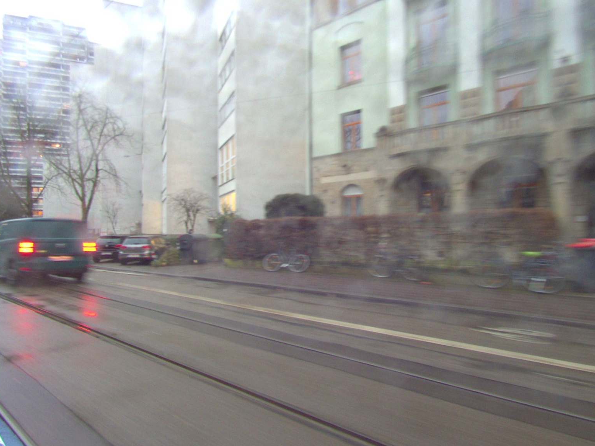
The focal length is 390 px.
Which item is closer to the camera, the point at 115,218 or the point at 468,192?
the point at 468,192

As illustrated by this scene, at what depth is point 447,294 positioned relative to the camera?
354 inches

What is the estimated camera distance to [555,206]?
13.4 meters

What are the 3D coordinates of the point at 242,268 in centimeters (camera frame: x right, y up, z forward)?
(-225, -181, 1568)

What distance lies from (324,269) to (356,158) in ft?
26.4

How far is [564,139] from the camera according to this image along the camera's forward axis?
1195cm

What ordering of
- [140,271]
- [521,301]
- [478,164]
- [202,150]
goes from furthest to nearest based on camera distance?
[202,150] → [140,271] → [478,164] → [521,301]

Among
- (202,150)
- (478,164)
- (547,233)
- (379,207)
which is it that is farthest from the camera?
(202,150)

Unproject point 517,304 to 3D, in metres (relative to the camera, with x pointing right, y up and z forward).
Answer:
(5.11, -1.83, 9.03)

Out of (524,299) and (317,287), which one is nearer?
(524,299)

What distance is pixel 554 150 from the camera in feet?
39.8

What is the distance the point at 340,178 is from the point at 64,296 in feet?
44.4

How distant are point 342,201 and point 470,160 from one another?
24.0 feet

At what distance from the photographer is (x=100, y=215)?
50071 millimetres

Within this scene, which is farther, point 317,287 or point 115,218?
point 115,218

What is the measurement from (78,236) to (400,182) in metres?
12.6

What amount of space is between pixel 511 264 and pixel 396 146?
7.60 meters

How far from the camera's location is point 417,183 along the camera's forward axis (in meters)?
16.6

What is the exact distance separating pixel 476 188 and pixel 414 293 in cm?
662

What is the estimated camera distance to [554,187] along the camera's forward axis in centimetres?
1216

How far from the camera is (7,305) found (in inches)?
322

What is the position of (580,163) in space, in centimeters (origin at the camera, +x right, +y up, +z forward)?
(867, 177, 1198)

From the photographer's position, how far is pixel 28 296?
9.34m
